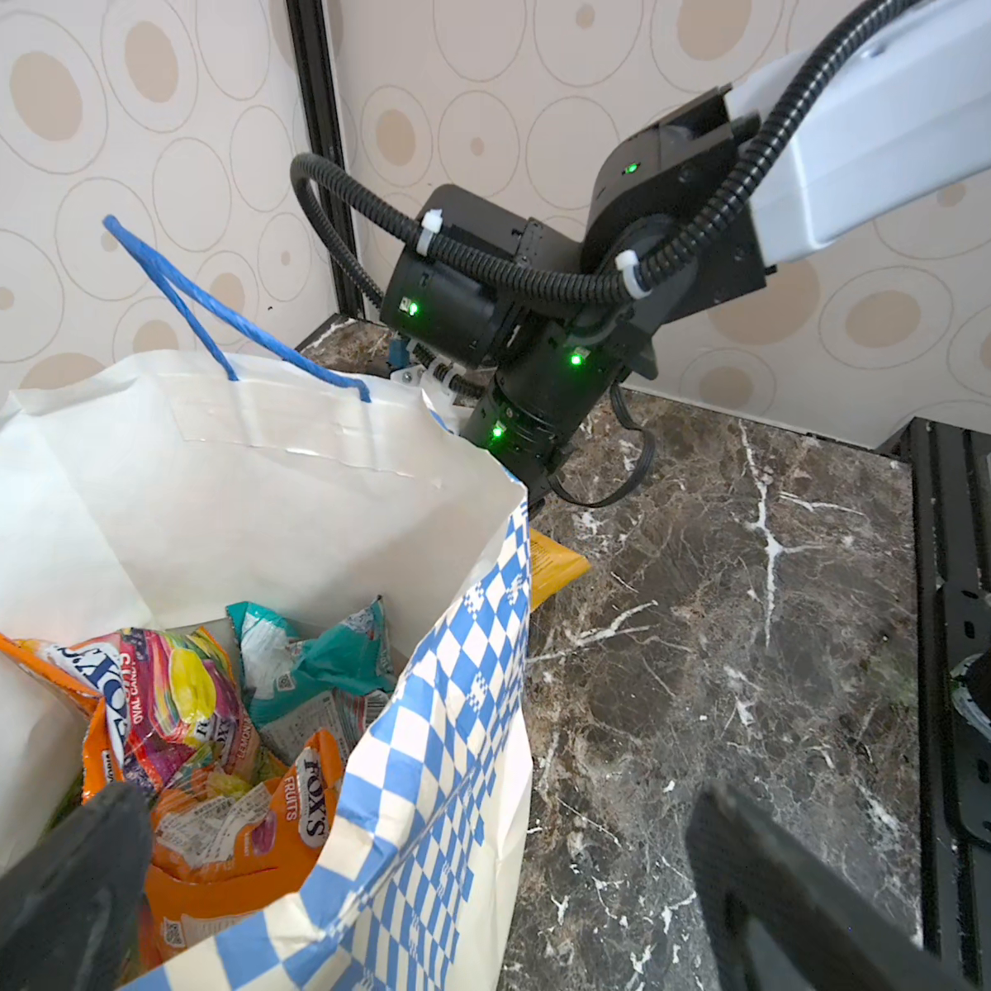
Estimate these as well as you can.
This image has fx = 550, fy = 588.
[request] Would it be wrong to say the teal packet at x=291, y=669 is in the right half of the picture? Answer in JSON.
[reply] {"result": "yes"}
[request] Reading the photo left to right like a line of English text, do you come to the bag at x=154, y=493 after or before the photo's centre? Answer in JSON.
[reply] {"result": "before"}
